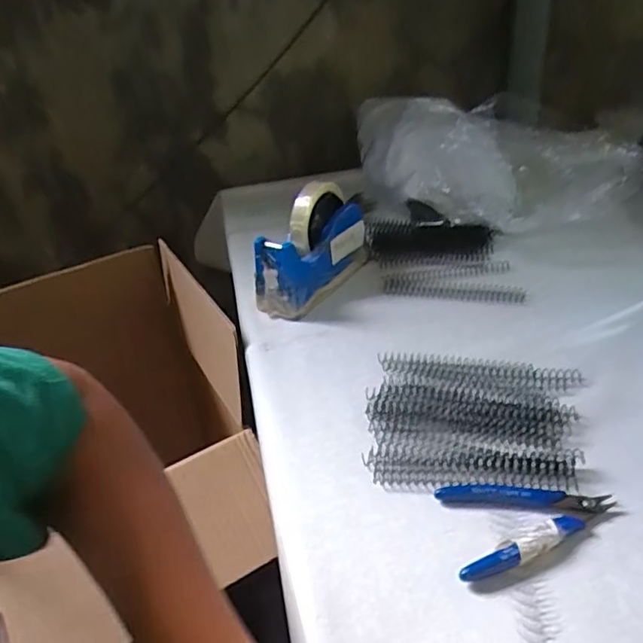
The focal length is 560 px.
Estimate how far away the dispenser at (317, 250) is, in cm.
63.4
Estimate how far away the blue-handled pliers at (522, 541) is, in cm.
38.2
